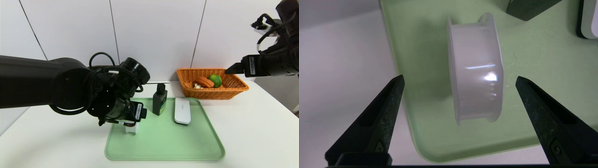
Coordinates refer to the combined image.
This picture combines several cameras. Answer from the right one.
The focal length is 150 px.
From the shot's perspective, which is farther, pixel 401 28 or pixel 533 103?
pixel 401 28

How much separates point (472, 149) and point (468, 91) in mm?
140

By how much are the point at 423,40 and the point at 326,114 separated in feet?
0.586

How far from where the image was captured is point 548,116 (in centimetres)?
8.4

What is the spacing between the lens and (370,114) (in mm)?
81

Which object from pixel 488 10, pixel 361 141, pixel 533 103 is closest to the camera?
pixel 361 141

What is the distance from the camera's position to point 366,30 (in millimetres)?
206

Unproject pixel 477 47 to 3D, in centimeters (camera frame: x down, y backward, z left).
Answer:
(-2.7, -10.7, -2.0)

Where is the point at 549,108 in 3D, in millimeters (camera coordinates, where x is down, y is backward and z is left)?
(14, -87, -58)

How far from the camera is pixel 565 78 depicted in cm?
20.6

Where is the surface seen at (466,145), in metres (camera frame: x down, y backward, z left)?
(0.088, -0.217, -0.027)

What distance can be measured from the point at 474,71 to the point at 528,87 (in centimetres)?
4.1

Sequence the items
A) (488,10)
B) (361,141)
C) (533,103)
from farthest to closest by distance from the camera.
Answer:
(488,10)
(533,103)
(361,141)

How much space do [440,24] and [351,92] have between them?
15.8cm

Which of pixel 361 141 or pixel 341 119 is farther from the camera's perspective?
pixel 341 119

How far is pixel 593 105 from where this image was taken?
0.685 feet

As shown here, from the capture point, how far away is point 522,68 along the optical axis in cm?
20.6

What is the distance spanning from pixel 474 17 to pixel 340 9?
0.184m

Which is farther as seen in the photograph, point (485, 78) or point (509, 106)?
point (509, 106)

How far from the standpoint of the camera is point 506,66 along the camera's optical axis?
0.206 m

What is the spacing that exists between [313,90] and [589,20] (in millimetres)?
374

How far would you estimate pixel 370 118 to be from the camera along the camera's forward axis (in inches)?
3.14

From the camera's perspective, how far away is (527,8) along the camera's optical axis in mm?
170
